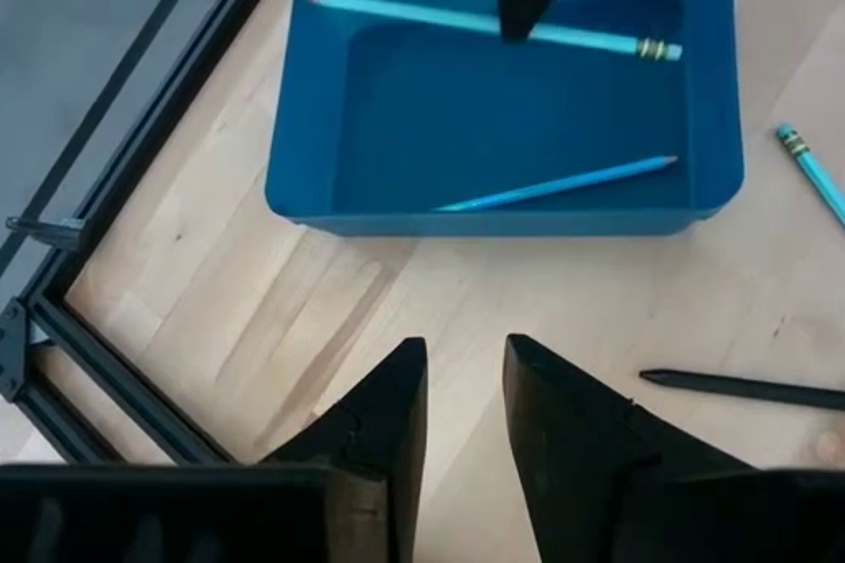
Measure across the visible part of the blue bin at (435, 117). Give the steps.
Actual size ≈ 25.9 cm
Edges: (280, 102), (737, 102)
Size in pixels = 737 − 280 = 457 px
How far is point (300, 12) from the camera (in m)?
0.36
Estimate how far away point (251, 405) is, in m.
0.37
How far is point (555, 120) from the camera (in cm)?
34.8
